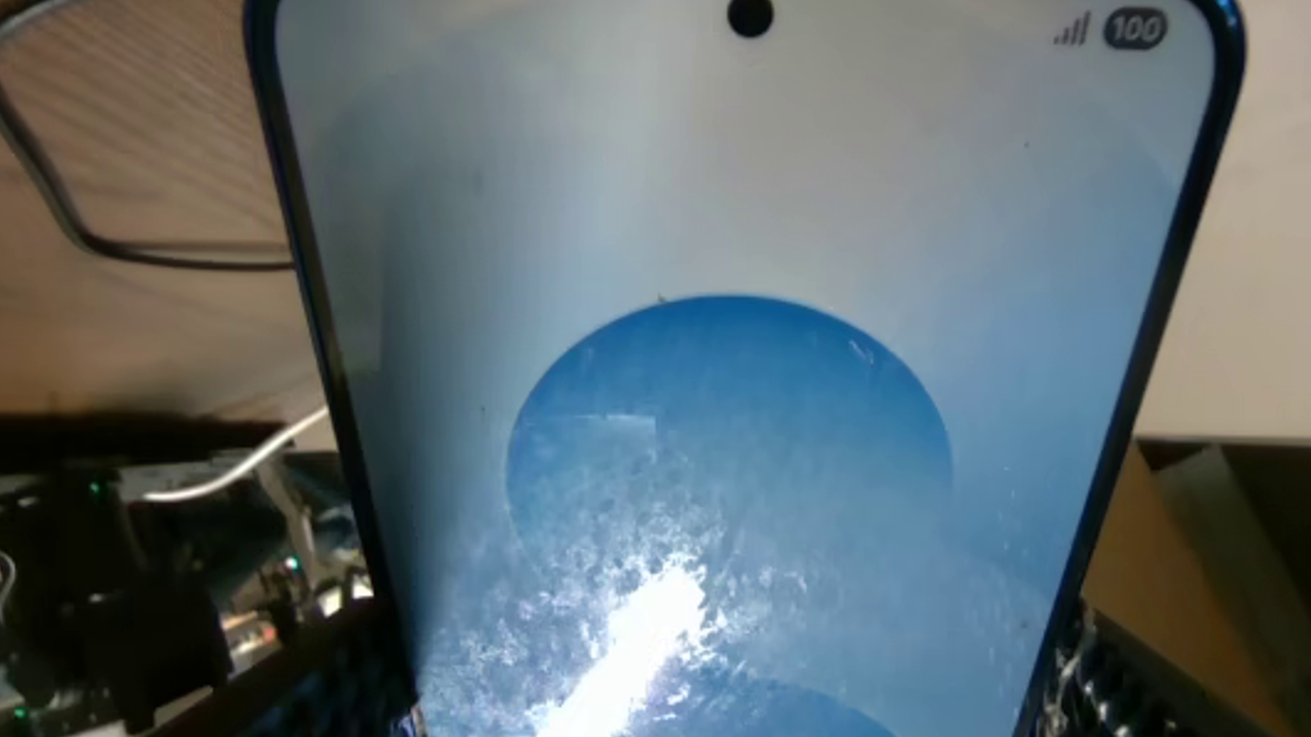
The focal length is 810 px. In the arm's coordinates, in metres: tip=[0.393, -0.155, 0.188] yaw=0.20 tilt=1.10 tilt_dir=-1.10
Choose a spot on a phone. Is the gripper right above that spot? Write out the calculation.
Phone: at (745, 196)
Where the gripper would land: (726, 646)
Error right in the image ≈ 0.022 m
Error up in the image ≈ 0.034 m
Image right, in the arm's axes = (cos(yaw), sin(yaw)) = (cos(0.20), sin(0.20)) = (0.980, 0.199)
Image up, in the arm's axes = (-sin(yaw), cos(yaw)) = (-0.199, 0.980)
Move = error right × image right + error up × image up = 0.022 × (0.980, 0.199) + 0.034 × (-0.199, 0.980) = (0.015, 0.038) m
Goal = tip + move = (0.393, -0.155) + (0.015, 0.038) = (0.408, -0.117) m
Distance to move = √(0.015² + 0.038²) = 0.041 m
Lined up (within 0.02 m)? 0.041 ≥ 0.02, so no
